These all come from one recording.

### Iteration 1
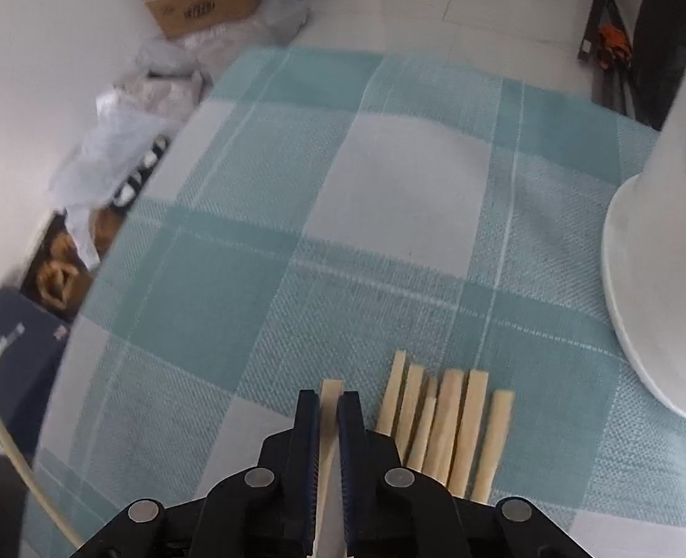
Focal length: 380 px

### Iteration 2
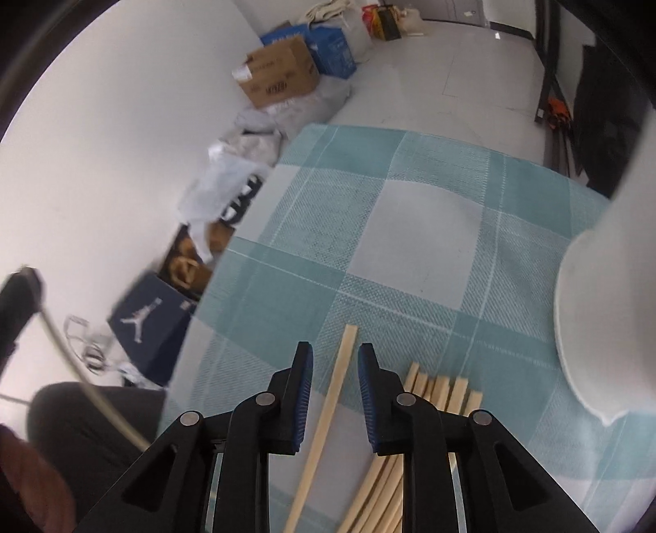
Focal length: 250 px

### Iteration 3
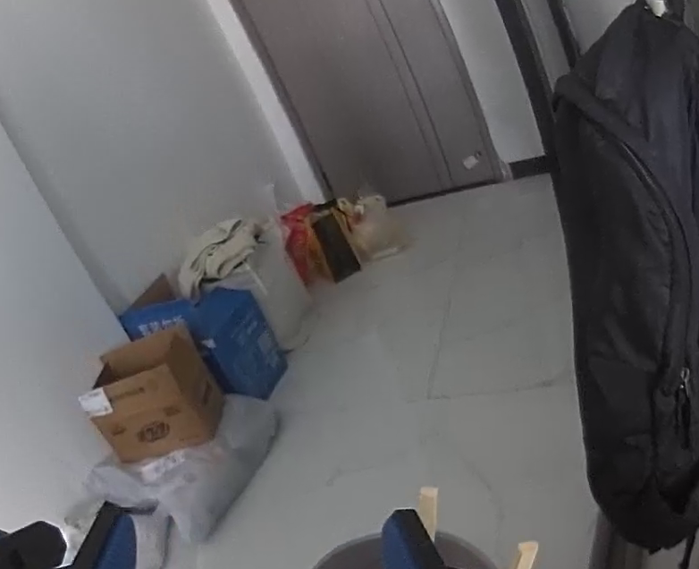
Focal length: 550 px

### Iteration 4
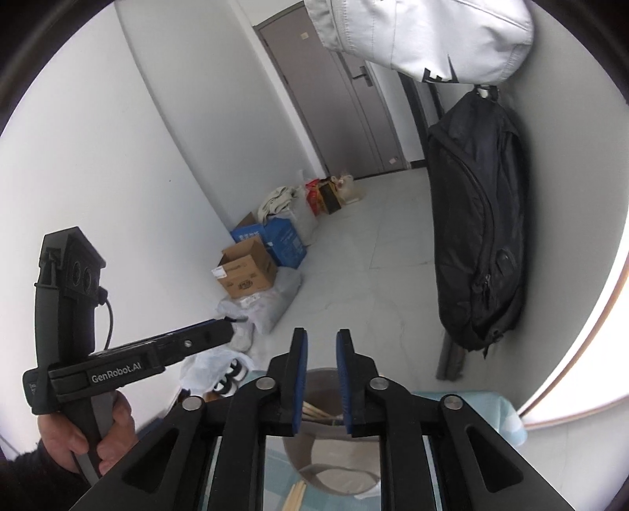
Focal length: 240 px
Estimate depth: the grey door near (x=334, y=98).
About 182.9 cm.

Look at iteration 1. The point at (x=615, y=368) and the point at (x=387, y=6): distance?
About 113.7 cm.

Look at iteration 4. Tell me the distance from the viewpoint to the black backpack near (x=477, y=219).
About 23.5 cm.

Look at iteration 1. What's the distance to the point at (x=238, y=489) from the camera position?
About 6.9 cm.

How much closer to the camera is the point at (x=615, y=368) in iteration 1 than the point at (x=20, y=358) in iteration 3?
95.9 cm.

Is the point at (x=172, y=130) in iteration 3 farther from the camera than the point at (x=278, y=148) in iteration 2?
Yes.

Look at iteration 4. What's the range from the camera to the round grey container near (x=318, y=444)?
About 23.9 cm.

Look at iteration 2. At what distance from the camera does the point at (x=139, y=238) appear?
About 65.8 cm.

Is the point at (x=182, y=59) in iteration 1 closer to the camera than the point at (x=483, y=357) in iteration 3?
Yes.

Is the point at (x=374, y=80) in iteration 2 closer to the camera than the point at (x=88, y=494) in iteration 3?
Yes.

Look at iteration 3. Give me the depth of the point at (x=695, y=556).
About 57.6 cm.

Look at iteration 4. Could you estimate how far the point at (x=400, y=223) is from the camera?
About 143.6 cm.

